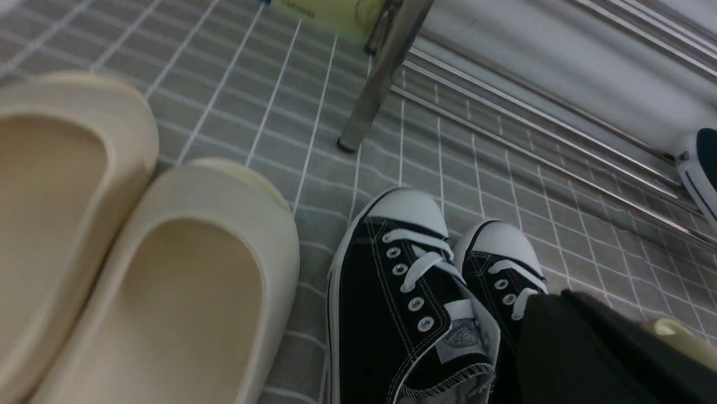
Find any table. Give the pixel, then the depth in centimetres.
No table in view, so I can't say.
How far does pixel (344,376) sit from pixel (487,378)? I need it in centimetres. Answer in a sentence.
The Euclidean distance from pixel (487,378) to pixel (344,376) measures 7.9 centimeters.
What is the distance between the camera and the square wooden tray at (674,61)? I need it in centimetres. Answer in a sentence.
I don't see any square wooden tray in this image.
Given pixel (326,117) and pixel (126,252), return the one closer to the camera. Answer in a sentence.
Weighing pixel (326,117) against pixel (126,252) for camera distance, the nearer is pixel (126,252).
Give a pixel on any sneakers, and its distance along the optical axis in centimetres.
(392,314), 28.8 centimeters
